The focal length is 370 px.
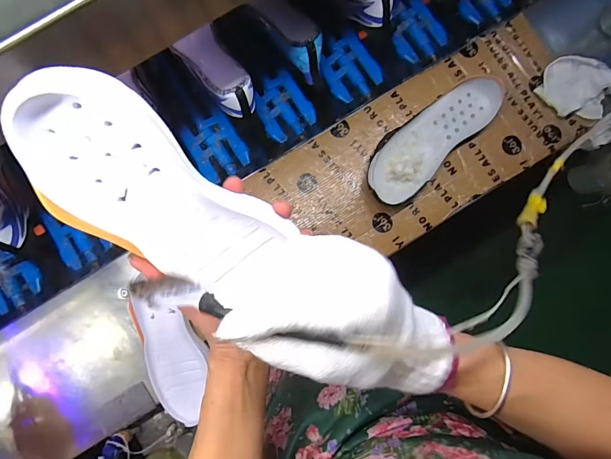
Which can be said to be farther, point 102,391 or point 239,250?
point 102,391

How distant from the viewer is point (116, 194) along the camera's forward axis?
0.246m

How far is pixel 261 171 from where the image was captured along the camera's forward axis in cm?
60.5

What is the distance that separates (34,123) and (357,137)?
476 millimetres

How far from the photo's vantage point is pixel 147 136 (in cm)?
23.3

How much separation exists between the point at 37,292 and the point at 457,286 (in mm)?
837

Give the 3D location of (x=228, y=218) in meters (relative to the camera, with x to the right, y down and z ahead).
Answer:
(-0.057, -0.008, 0.274)

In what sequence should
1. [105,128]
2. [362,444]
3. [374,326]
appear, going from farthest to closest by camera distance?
[362,444]
[105,128]
[374,326]

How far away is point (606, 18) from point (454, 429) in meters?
0.681

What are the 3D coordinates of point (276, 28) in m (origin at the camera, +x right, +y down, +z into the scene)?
(-0.044, -0.307, 0.563)

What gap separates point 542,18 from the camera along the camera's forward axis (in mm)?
639

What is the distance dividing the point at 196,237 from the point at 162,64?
0.466 metres

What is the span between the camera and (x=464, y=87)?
58.8cm

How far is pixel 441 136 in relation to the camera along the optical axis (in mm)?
586

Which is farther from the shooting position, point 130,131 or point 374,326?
point 130,131

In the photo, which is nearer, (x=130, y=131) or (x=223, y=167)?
(x=130, y=131)

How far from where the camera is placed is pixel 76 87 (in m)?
0.212

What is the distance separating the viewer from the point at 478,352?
10.08 inches

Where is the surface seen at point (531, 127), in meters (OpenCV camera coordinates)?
(0.372, -0.167, 0.607)

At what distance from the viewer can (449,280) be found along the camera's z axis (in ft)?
2.845

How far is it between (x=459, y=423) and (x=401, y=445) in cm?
8.4

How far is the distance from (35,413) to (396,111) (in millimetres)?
778

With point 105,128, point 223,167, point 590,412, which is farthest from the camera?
point 223,167
